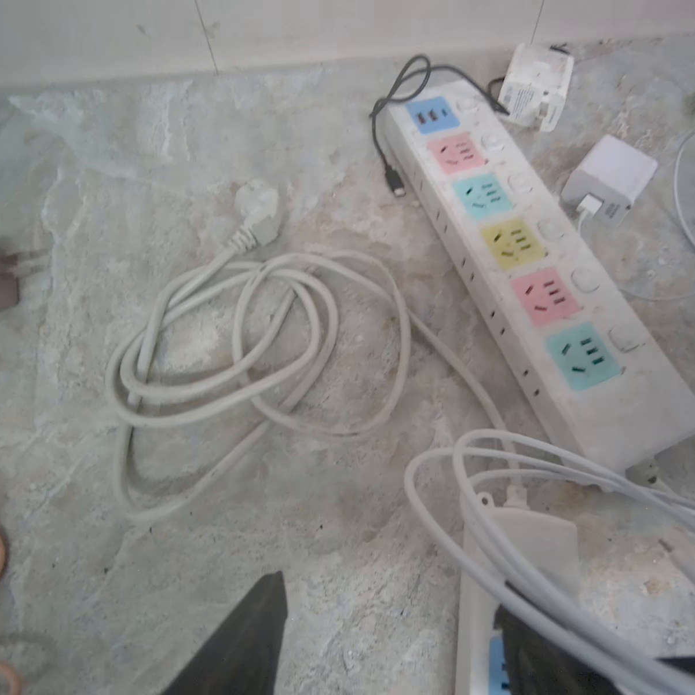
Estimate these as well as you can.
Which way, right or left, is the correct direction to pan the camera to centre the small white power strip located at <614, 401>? Right
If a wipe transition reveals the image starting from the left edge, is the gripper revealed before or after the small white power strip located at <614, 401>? Before
